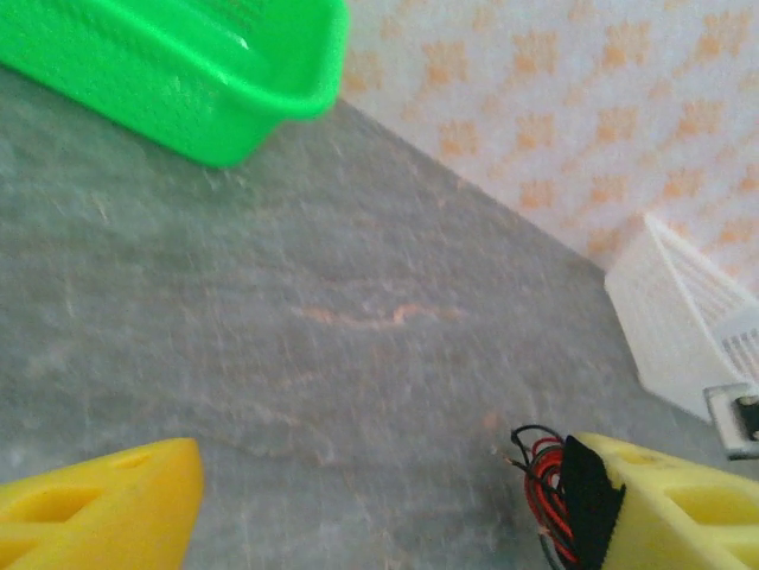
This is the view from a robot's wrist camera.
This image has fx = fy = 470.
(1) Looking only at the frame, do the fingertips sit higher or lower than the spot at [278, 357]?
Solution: lower
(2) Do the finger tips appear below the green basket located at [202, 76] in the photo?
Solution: yes
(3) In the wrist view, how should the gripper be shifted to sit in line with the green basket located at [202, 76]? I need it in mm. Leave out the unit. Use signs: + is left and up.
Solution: (101, 64)
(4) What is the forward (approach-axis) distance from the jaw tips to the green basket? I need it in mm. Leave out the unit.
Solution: 215
